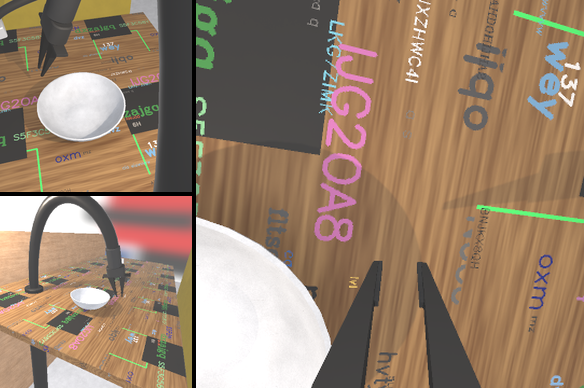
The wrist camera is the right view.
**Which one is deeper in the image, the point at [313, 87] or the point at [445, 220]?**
The point at [445, 220] is more distant.

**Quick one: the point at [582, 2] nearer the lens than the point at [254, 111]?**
Nope.

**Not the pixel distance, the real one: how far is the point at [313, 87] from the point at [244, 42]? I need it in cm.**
Somewhere around 4.6 centimeters.

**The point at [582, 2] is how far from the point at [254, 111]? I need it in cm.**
I'd say 24.2 centimeters.

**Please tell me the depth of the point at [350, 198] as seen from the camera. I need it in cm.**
I'd estimate 18.1 centimeters.

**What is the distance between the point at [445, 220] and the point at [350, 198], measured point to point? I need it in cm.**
approx 7.1 centimeters

